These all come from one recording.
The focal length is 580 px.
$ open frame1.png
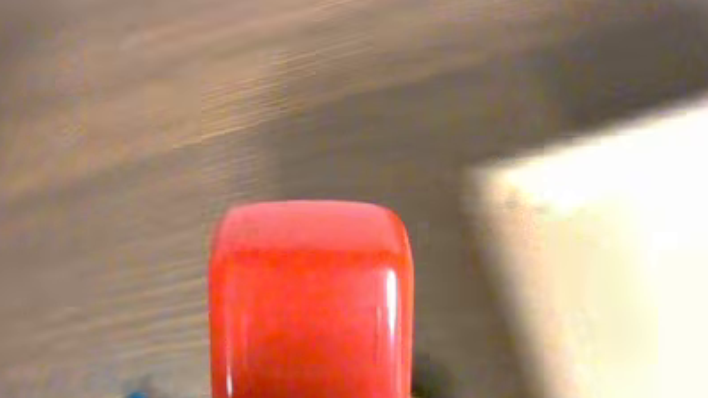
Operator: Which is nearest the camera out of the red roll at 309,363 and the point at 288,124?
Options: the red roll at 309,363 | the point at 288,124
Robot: the red roll at 309,363
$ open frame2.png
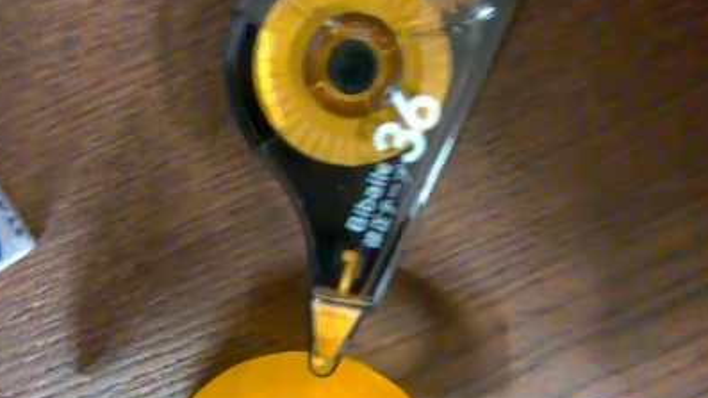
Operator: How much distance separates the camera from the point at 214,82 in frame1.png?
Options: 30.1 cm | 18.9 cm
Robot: 30.1 cm
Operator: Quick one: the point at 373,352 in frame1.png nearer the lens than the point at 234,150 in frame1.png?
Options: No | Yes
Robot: Yes
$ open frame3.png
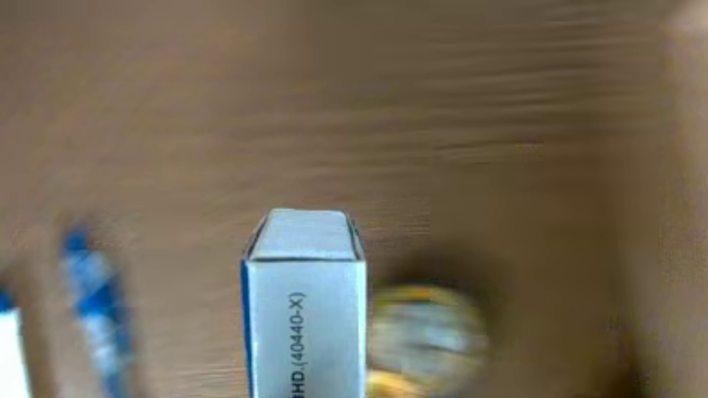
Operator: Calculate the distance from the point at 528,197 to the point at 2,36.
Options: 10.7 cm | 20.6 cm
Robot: 20.6 cm
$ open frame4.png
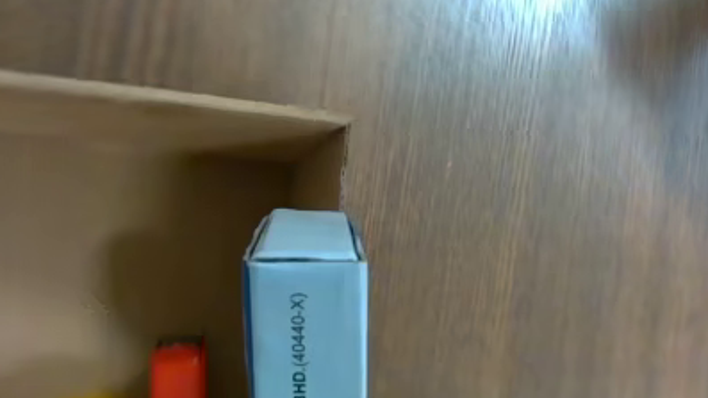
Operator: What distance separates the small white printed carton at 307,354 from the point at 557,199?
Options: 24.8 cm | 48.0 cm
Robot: 24.8 cm
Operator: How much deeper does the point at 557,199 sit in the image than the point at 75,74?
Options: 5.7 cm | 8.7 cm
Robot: 5.7 cm
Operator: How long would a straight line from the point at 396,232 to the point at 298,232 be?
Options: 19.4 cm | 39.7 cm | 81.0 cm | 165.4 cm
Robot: 19.4 cm
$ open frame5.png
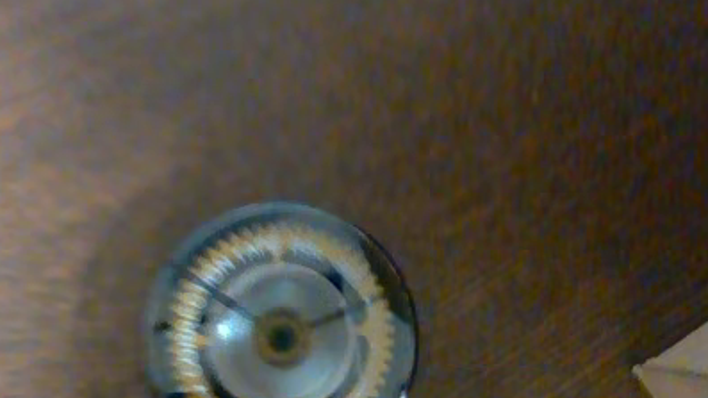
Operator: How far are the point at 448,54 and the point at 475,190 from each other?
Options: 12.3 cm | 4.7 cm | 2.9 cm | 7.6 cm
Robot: 2.9 cm
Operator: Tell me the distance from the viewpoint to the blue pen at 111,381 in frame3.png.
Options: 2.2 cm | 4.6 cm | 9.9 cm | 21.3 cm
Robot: 21.3 cm
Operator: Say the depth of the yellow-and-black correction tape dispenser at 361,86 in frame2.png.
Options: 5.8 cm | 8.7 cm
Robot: 8.7 cm
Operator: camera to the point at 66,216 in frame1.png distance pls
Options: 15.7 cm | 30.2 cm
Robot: 30.2 cm
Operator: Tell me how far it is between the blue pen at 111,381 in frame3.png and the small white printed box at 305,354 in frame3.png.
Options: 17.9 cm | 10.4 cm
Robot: 17.9 cm
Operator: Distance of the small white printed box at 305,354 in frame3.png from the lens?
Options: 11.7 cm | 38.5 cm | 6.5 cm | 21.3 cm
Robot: 6.5 cm
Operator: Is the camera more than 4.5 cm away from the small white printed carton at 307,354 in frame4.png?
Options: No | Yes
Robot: Yes
